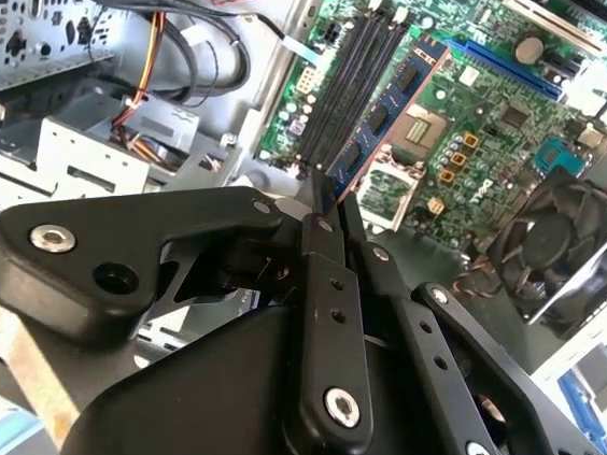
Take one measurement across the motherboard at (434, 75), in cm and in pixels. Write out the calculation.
Real size ≈ 24.9 cm
Edges: (314, 24), (606, 149)
Size in the image = √((606 - 314)² + (149 - 24)²) = 318 px
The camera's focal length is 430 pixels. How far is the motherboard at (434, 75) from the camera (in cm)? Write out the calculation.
Distance from the camera = focal length × real size / size in the image = 430 × 24.9 / 318 = 33.7 cm
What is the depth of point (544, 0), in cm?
30.7
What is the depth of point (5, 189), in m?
0.253
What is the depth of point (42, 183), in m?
0.249
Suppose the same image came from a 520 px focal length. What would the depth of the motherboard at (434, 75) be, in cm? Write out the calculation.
Distance from the camera = focal length × real size / size in the image = 520 × 24.9 / 318 = 40.7 cm
